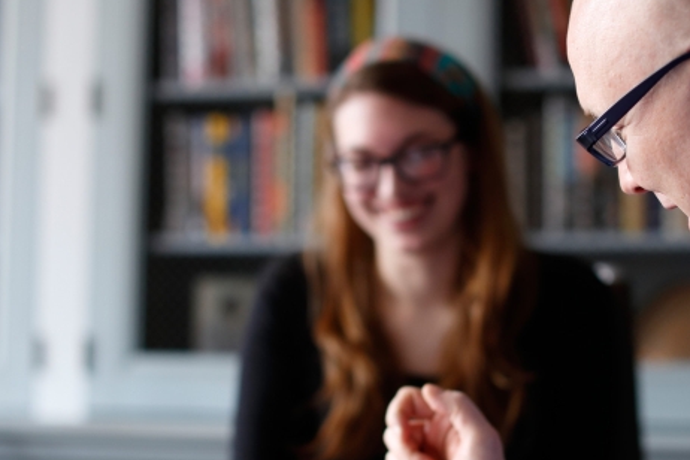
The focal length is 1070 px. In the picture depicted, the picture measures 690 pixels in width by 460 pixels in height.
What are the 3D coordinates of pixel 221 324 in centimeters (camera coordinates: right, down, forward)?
(-29, 23, 256)

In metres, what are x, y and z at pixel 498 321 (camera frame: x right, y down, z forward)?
(0.25, 0.15, 1.76)

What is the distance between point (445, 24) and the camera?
233 cm

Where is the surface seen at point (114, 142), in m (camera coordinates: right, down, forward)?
(-0.53, -0.20, 2.51)

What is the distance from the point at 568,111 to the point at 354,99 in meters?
0.69

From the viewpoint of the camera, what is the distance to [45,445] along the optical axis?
2445 millimetres

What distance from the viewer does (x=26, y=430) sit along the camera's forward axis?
2.44 m

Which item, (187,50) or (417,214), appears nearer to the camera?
(417,214)

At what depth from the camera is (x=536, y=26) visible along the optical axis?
2.36m

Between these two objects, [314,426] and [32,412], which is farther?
[32,412]

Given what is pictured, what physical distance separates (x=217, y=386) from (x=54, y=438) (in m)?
0.38

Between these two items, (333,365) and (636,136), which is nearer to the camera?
(636,136)

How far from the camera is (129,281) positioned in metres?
2.49

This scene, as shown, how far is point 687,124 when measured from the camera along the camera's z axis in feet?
2.57

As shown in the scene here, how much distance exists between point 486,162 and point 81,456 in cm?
118

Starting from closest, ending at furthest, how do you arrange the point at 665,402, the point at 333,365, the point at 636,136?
1. the point at 636,136
2. the point at 333,365
3. the point at 665,402

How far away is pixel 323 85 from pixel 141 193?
0.49 meters

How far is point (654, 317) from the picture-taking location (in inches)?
92.9

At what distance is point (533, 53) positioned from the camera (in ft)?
7.79

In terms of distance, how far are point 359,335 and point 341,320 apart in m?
0.06

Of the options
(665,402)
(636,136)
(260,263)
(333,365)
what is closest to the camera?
(636,136)

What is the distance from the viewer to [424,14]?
2.34 meters

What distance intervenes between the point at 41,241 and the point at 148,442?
563 millimetres
